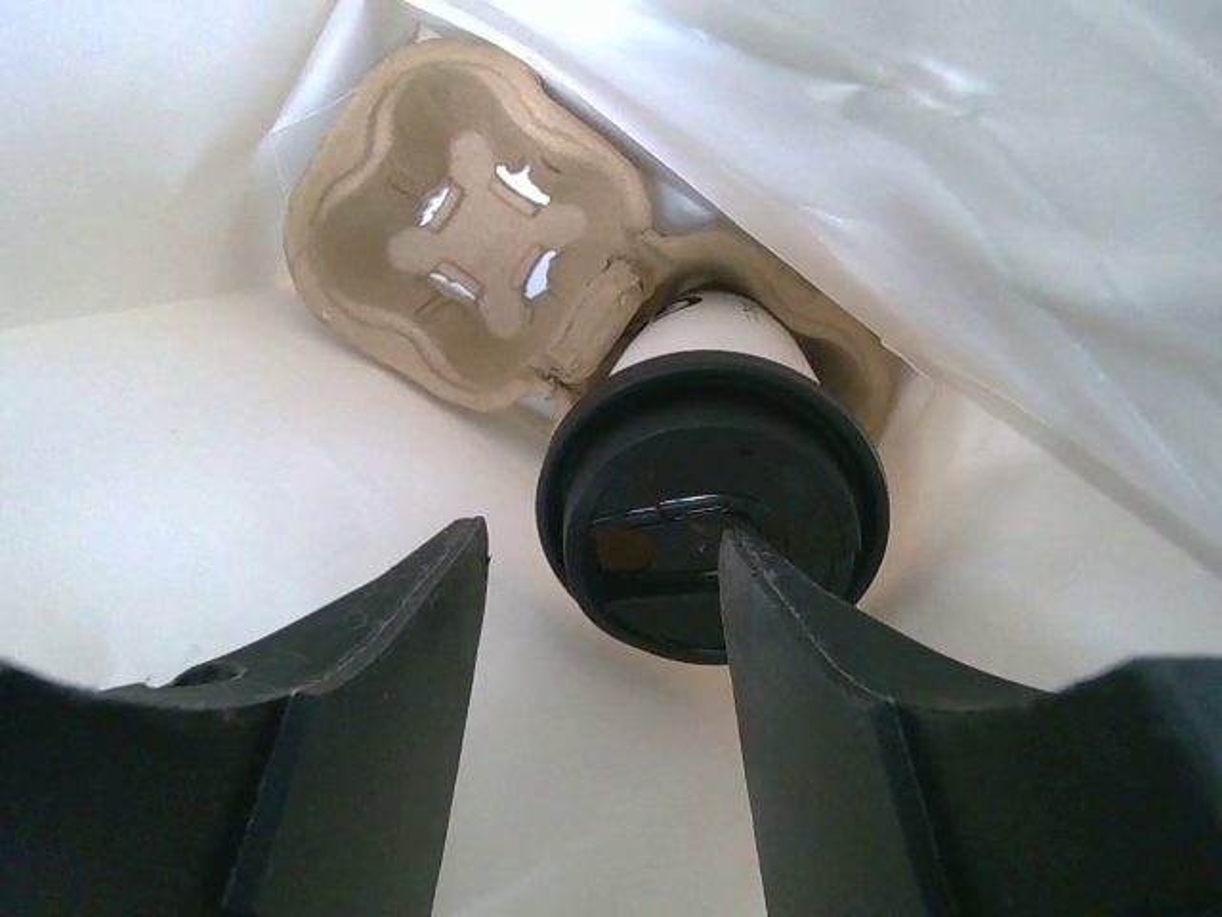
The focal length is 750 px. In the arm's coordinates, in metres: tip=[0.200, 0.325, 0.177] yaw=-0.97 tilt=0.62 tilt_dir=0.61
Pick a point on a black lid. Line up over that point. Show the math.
Black lid: at (697, 444)
Spot straight below the gripper: (604, 488)
Offset right in the picture ≈ 0.023 m
Offset up in the picture ≈ 0.012 m
Picture right, in the arm's axes = (cos(yaw), sin(yaw)) = (cos(-0.97), sin(-0.97)) = (0.565, -0.825)
Picture up, in the arm's axes = (-sin(yaw), cos(yaw)) = (0.825, 0.565)
Move = offset right × picture right + offset up × picture up = 0.023 × (0.565, -0.825) + 0.012 × (0.825, 0.565) = (0.023, -0.012) m
Target = tip + move = (0.200, 0.325) + (0.023, -0.012) = (0.223, 0.313) m
Length of the move = √(0.023² + (-0.012)²) = 0.026 m
Lined up to begin with (within 0.02 m)? 0.026 ≥ 0.02, so no
